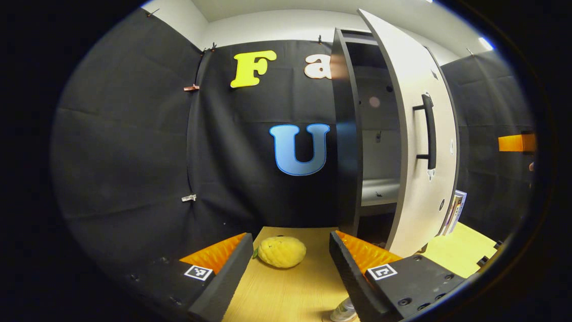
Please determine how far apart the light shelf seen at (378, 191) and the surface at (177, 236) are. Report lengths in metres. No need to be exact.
Roughly 0.93 m

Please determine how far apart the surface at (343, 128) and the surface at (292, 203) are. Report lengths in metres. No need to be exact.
Roughly 0.54 m

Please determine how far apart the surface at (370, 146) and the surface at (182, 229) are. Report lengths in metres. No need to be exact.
Roughly 1.03 m

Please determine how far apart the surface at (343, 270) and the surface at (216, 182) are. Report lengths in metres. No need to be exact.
Roughly 0.88 m

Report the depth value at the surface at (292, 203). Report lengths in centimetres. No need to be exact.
Roughly 86 cm

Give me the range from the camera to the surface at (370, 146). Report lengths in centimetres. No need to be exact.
Roughly 62 cm

